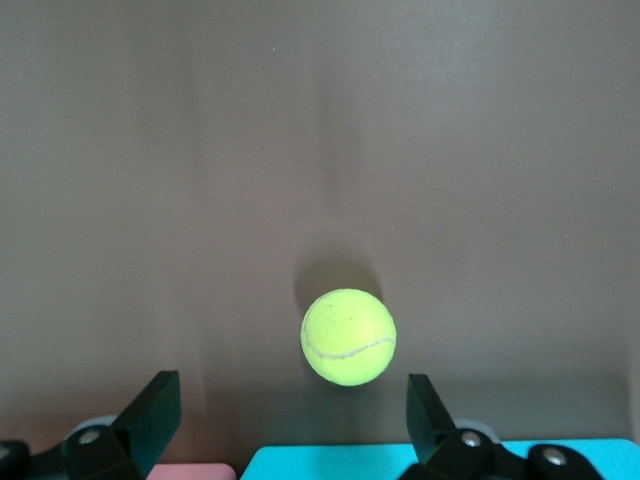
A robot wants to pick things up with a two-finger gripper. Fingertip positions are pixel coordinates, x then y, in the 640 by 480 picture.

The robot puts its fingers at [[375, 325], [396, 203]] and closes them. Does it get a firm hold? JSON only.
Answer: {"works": false, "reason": "finger_hits_object"}

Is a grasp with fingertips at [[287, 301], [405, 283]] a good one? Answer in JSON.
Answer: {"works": false, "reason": "slips"}

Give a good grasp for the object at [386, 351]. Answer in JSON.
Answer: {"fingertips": [[288, 323], [409, 338]]}

